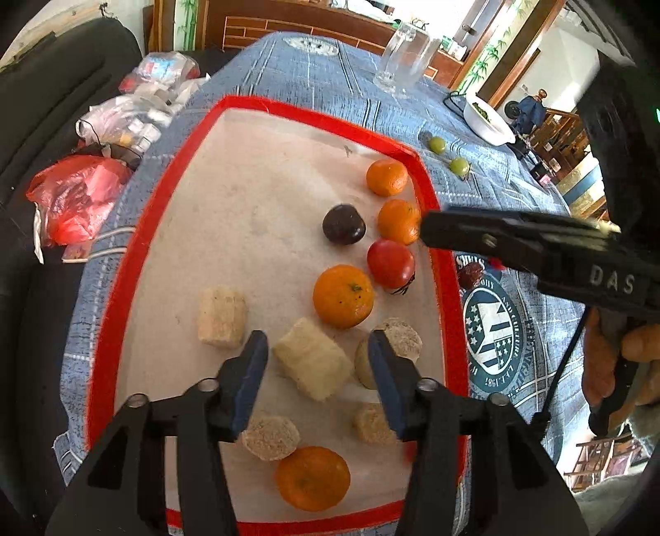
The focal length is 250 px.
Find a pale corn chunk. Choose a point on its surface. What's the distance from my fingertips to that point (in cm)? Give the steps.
Where the fingertips would meet: at (316, 336), depth ≈ 13.1 cm
Pale corn chunk: at (312, 358), depth ≈ 11.5 cm
Ahead = object depth - fingertip depth = 11.5 - 13.1 = -1.6 cm
Right of the fingertips ≈ -0.2 cm
Down from the fingertips ≈ 0.6 cm
Straight-line distance = √(ahead² + right² + down²) = √((-1.6)² + (-0.2)² + 0.6²) = 1.7 cm
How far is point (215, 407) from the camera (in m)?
0.07
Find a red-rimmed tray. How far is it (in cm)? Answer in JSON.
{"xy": [136, 256], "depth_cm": 11.0}
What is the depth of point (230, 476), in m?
0.10
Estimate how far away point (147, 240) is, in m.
0.12
